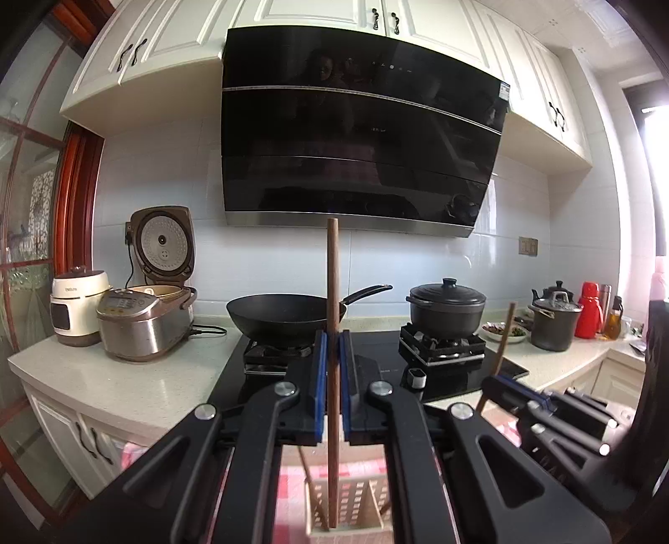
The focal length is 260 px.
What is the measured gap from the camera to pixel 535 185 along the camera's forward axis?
1046 mm

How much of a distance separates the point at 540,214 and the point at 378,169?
107.4 cm

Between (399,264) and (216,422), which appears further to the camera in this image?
(399,264)

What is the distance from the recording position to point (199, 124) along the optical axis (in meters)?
0.786

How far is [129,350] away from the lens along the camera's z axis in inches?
19.51

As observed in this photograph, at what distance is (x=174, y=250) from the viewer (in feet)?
2.480

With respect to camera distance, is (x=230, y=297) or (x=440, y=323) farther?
(x=230, y=297)

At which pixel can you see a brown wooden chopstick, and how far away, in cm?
(333, 293), 14.9 cm

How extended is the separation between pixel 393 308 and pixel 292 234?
483mm

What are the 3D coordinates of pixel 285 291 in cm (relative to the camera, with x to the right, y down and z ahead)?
(-17.5, 5.7, 92.9)

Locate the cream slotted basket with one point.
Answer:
[355, 509]

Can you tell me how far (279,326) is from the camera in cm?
52.8

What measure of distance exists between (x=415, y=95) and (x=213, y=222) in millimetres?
798

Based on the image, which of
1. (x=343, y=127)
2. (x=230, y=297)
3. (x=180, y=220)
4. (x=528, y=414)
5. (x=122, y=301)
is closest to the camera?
(x=528, y=414)

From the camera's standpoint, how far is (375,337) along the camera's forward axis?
0.858 metres

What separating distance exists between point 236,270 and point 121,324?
1.553 feet

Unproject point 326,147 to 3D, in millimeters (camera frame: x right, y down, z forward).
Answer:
(-20, -363, 676)

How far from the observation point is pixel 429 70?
1.762 feet

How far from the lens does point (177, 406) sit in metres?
0.395
